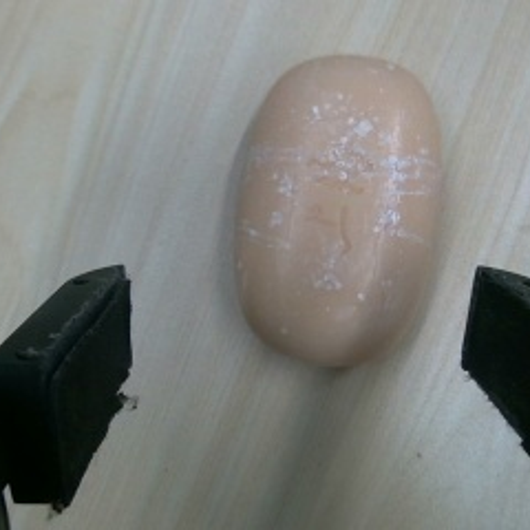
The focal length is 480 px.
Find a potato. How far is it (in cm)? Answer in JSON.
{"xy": [336, 204], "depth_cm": 13.0}
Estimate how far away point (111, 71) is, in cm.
17.1
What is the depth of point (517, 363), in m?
0.082
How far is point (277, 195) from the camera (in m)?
0.134
